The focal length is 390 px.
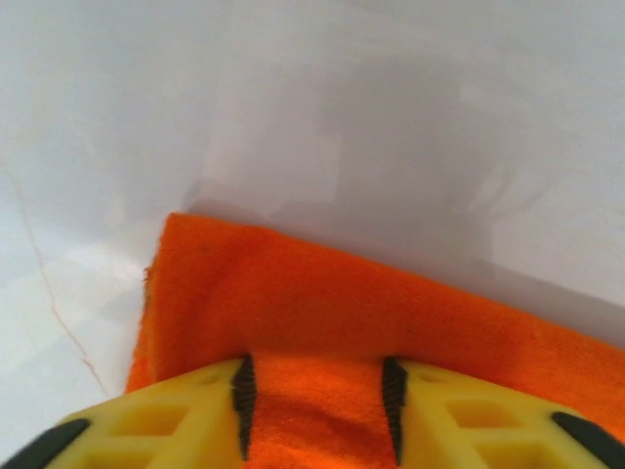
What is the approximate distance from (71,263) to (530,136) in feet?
0.366

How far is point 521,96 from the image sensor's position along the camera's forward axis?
0.235 feet

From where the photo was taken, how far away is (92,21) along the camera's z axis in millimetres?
80

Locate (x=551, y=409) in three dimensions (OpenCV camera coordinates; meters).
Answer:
(0.040, 0.030, 0.064)

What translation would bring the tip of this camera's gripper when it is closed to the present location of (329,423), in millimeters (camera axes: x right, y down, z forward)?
(3, 13, 2)

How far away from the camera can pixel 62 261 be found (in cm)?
10.0

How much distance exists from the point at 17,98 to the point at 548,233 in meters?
0.122

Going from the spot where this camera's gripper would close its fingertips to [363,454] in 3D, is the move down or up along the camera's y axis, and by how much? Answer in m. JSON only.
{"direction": "down", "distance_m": 0.021}

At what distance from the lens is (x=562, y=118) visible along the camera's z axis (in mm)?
72

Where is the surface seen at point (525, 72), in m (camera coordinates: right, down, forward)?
(0.039, -0.030, 0.070)

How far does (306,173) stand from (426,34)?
0.035 meters

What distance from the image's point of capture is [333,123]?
79mm

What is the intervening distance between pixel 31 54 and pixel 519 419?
12.1 centimetres

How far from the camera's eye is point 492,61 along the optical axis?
7.1 centimetres

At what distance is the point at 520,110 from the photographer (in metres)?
0.072

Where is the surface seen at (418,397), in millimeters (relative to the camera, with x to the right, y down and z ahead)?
(19, 30, 70)

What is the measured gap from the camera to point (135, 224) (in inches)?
3.65

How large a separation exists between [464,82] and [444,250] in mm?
34

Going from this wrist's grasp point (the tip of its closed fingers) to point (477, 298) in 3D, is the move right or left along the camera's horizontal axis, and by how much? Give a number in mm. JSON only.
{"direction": "right", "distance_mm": 34}

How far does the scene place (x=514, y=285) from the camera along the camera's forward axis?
82mm

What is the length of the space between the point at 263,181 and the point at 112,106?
38 millimetres

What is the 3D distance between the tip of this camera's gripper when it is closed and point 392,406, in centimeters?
1.8
